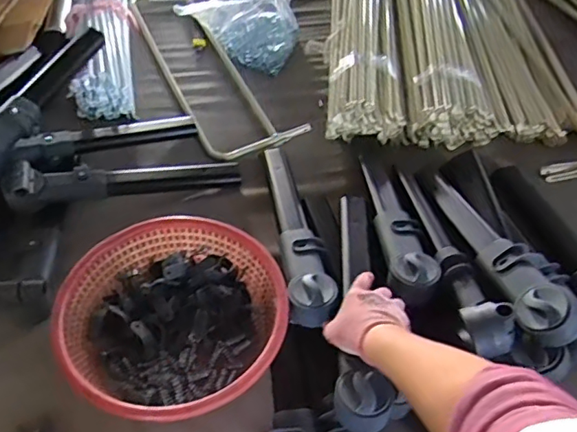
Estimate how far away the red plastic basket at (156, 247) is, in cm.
73.1
